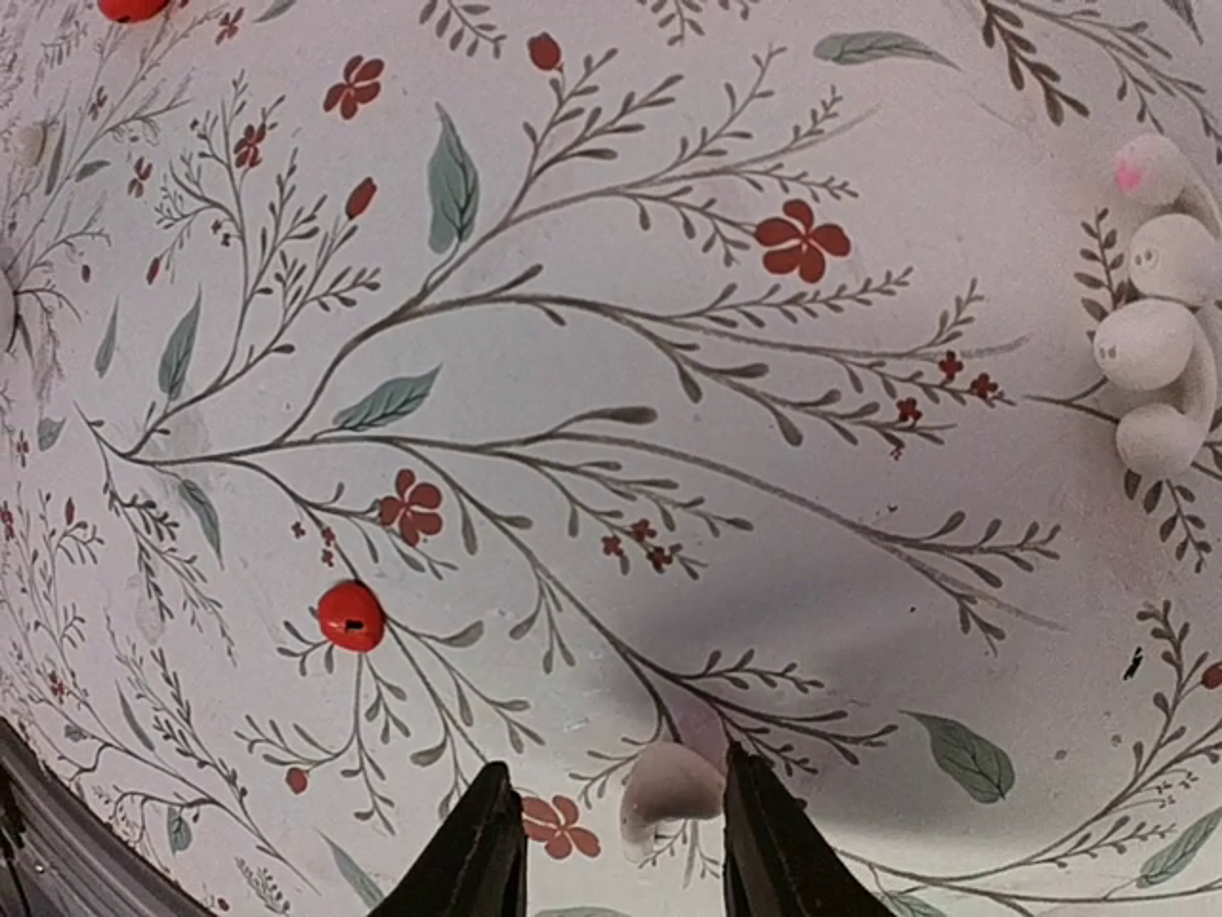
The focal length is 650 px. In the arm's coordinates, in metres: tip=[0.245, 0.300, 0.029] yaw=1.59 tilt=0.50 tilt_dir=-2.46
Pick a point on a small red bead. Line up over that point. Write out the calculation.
Small red bead: pixel (352, 616)
Going straight down, the gripper lands at: (656, 730)
Offset right in the image ~ -0.065 m
Offset up in the image ~ 0.017 m
Image right, in the arm's axes = (cos(yaw), sin(yaw)) = (cos(1.59), sin(1.59)) = (-0.019, 1.000)
Image up, in the arm's axes = (-sin(yaw), cos(yaw)) = (-1.000, -0.019)
Move = offset right * image right + offset up * image up = -0.065 * (-0.019, 1.000) + 0.017 * (-1.000, -0.019) = (-0.016, -0.065) m
New position = tip + move = (0.245, 0.300) + (-0.016, -0.065) = (0.229, 0.235) m
Length of the move = sqrt((-0.016)**2 + (-0.065)**2) = 0.067 m
Lined up already (within 0.02 m)? 0.067 >= 0.02, so no
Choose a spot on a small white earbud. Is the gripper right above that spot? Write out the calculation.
Small white earbud: pixel (671, 782)
Going straight down, the gripper lands at: (656, 730)
Offset right in the image ~ 0.004 m
Offset up in the image ~ -0.009 m
Image right, in the arm's axes = (cos(yaw), sin(yaw)) = (cos(1.59), sin(1.59)) = (-0.019, 1.000)
Image up, in the arm's axes = (-sin(yaw), cos(yaw)) = (-1.000, -0.019)
Move = offset right * image right + offset up * image up = 0.004 * (-0.019, 1.000) + (-0.009) * (-1.000, -0.019) = (0.009, 0.004) m
New position = tip + move = (0.245, 0.300) + (0.009, 0.004) = (0.254, 0.304) m
Length of the move = sqrt(0.009**2 + 0.004**2) = 0.010 m
Lined up (within 0.02 m)? 0.010 < 0.02, so yes
